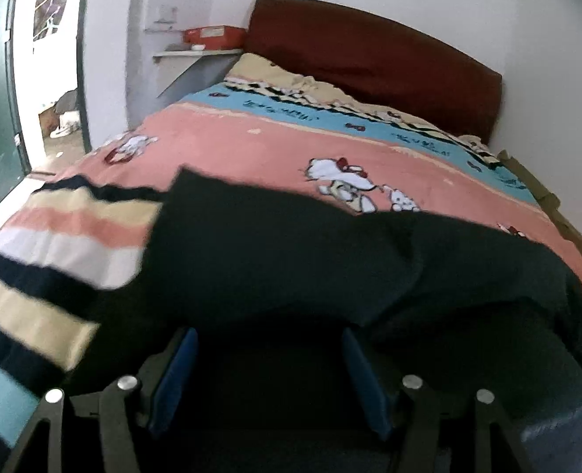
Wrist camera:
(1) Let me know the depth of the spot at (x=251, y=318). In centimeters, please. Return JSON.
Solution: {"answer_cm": 11.1}
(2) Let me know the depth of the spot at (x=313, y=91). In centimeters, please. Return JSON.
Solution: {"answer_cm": 112.3}
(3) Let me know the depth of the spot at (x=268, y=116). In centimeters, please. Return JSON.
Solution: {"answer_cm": 78.8}
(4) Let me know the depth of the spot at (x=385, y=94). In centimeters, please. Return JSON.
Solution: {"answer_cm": 122.3}
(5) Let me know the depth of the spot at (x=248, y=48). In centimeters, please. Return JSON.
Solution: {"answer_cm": 116.3}
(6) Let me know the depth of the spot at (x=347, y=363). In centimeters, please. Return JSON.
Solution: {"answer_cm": 10.1}
